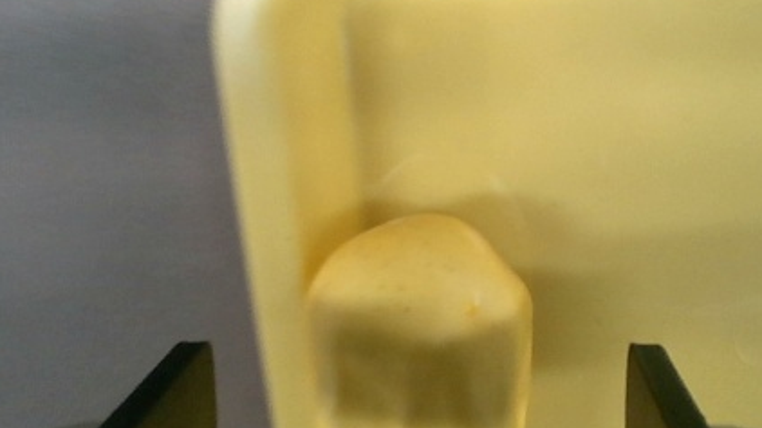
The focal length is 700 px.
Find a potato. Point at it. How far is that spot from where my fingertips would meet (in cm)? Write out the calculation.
Where the fingertips would meet: at (422, 389), depth ≈ 16.4 cm
Potato: at (419, 378), depth ≈ 18.0 cm
Ahead = object depth − fingertip depth = 18.0 − 16.4 = 1.6 cm
Right of the fingertips ≈ -0.2 cm
Down from the fingertips ≈ 0.3 cm
Total distance = √(ahead² + right² + down²) = √(1.6² + (-0.2)² + 0.3²) = 1.6 cm
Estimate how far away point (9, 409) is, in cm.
24.2
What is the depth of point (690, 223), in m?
0.194
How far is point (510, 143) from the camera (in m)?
0.196
